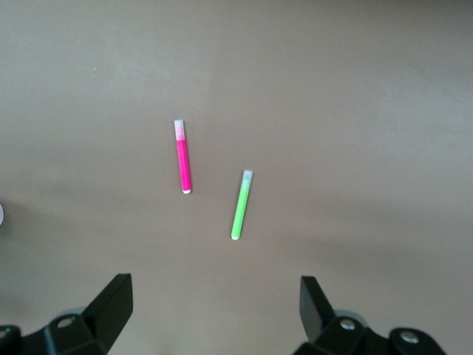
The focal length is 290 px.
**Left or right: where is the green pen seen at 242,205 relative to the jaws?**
right

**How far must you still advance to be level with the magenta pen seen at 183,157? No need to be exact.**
14 inches

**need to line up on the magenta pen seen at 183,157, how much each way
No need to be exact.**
left 3 inches / up 2 inches

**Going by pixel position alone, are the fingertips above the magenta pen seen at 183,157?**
no

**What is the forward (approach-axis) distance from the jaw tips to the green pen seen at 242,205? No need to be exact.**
14 inches

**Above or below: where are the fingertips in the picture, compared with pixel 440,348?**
above

